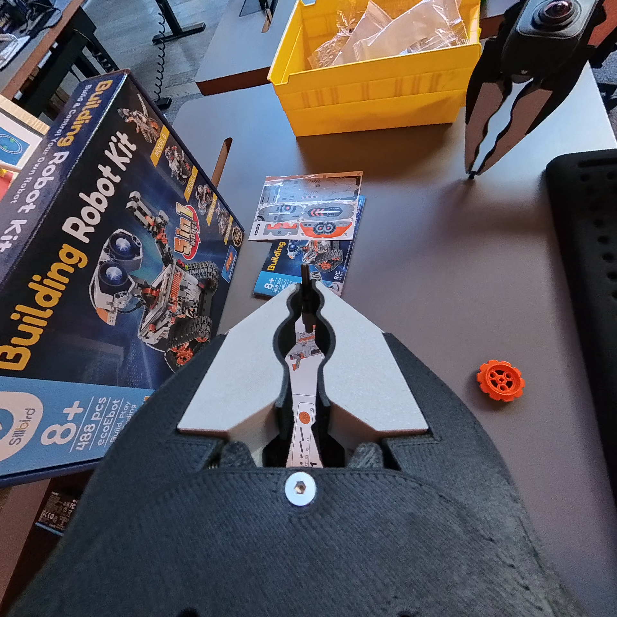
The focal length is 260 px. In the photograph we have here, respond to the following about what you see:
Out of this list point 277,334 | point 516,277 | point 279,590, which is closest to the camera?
point 279,590

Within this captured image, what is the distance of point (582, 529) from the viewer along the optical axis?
0.709 feet

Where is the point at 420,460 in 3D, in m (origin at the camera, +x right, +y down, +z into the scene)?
(0.025, 0.034, 0.058)

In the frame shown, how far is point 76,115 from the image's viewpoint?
8.38 inches

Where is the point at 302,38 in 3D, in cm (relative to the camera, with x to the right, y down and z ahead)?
(-1.1, -48.8, 46.8)

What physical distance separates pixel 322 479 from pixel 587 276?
14.33 inches

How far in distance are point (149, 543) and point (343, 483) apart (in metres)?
0.035

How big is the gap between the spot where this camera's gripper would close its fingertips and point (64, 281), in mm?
178

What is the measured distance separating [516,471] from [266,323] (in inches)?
11.37

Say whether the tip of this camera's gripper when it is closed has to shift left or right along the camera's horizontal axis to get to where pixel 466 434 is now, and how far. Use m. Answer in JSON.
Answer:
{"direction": "right", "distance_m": 0.039}

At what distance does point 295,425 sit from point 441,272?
254mm

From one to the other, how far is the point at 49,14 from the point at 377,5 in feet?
6.269

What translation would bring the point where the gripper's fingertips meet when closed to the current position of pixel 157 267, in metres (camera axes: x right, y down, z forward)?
(-0.151, -0.027, 0.108)

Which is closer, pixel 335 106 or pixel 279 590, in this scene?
pixel 279 590

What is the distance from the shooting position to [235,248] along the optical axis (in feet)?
1.302

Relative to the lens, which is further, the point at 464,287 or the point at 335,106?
the point at 335,106

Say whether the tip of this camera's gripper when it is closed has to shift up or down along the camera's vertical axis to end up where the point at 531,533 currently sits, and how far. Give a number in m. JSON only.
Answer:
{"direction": "down", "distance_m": 0.055}

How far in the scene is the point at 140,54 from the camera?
8.156 ft

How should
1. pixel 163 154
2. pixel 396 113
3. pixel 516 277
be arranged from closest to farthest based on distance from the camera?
pixel 163 154 → pixel 516 277 → pixel 396 113

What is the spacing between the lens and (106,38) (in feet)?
9.357

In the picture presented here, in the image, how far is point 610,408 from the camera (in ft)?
0.754

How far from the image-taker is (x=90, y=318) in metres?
0.204

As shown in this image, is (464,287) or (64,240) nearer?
(64,240)

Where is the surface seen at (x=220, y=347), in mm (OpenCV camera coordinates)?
(-31, 14, 90)

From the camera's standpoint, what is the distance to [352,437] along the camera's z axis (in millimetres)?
68

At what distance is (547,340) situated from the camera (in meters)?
0.270
